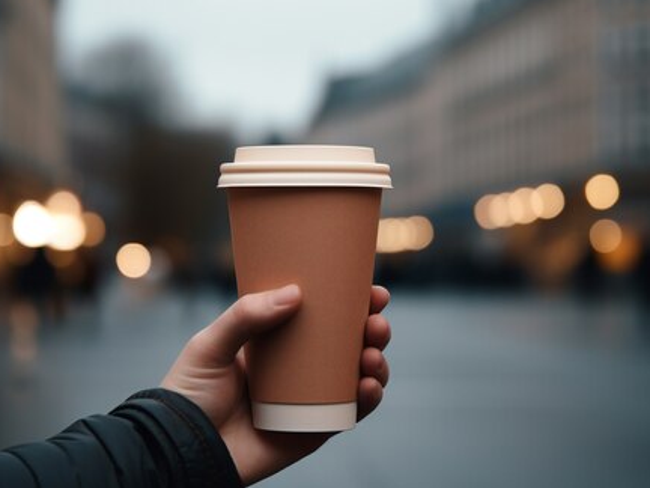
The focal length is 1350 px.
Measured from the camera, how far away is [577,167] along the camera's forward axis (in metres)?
67.1

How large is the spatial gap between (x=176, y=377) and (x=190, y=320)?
30266mm

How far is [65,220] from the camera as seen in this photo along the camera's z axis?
38797mm

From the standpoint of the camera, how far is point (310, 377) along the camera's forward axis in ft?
7.25

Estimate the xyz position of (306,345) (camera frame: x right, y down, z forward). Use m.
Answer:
(-0.03, 0.17, 2.22)

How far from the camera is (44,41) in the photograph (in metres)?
61.3

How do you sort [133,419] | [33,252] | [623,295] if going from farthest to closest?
1. [623,295]
2. [33,252]
3. [133,419]

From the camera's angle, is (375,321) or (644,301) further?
(644,301)

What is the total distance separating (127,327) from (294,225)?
2609 centimetres

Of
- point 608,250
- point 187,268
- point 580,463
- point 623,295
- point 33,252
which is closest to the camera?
point 580,463

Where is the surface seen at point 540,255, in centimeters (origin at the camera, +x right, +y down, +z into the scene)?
(1040, 54, 6512)

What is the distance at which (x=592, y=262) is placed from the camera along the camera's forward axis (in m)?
37.5

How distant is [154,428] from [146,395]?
0.12 meters

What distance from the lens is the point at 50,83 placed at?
208 ft

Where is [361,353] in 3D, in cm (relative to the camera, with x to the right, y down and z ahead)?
(6, 19, 233)

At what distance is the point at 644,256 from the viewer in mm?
27414

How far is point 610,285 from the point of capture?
192 ft

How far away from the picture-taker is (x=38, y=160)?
57.6 m

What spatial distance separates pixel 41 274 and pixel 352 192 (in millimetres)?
23784

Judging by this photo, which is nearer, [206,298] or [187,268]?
[187,268]

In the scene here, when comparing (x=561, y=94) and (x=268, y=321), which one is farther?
(x=561, y=94)

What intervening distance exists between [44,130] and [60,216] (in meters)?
22.7

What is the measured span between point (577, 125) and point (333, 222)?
66.9 m
